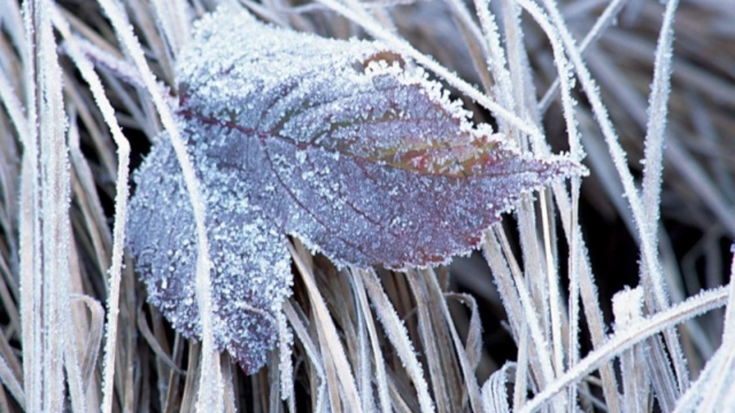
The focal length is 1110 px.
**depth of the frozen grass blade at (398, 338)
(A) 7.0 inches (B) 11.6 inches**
A

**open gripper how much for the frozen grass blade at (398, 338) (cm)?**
0.3 centimeters

